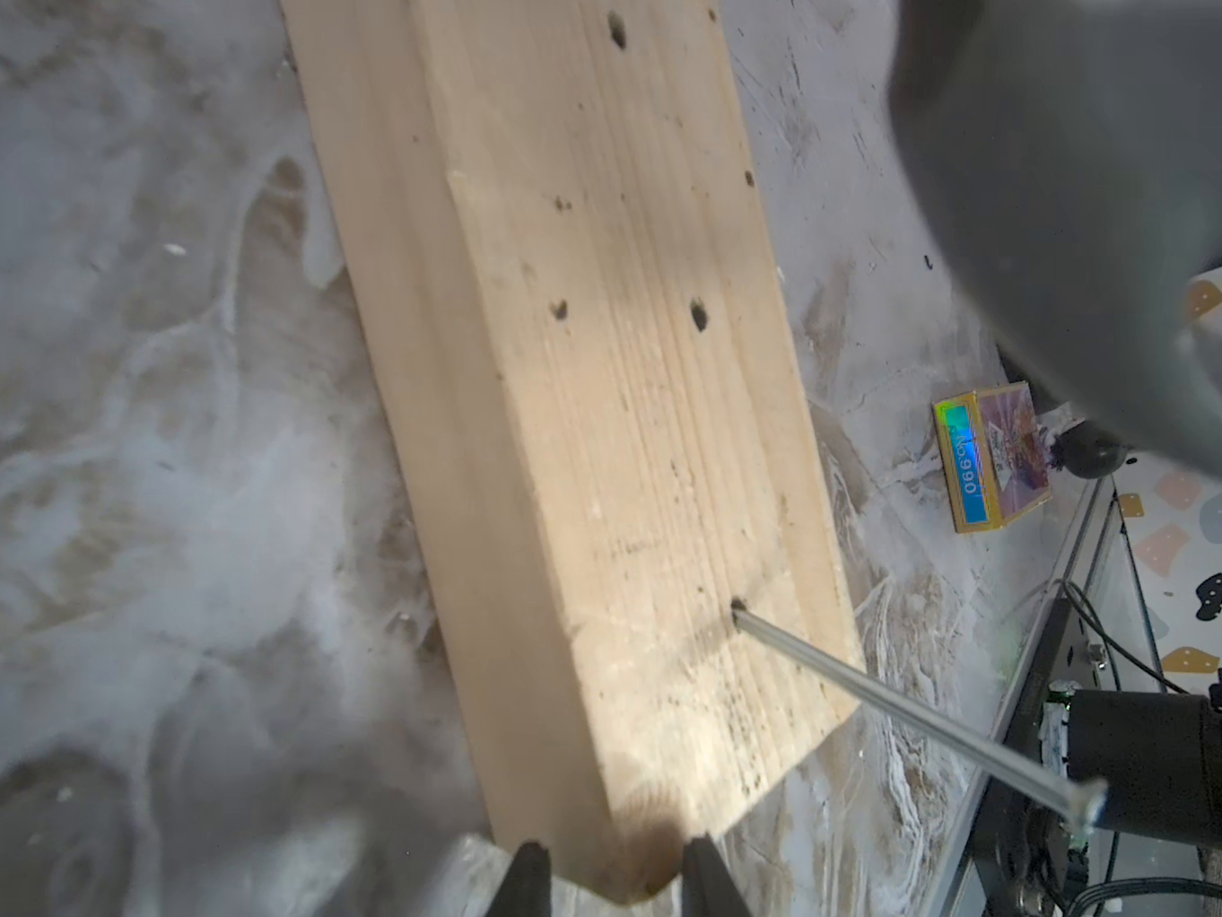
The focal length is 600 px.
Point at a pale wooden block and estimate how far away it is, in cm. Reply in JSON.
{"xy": [585, 362], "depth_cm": 9.4}
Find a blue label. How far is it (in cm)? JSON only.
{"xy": [969, 466], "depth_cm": 27.6}
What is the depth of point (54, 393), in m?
0.083
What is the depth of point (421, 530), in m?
0.110
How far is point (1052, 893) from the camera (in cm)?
27.0
